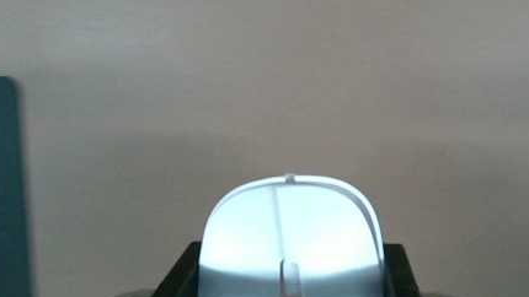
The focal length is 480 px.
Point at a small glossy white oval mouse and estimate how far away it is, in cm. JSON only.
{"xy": [292, 249], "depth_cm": 13.3}
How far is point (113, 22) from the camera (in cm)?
30.4
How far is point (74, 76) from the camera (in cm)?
30.8
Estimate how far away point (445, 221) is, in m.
0.304
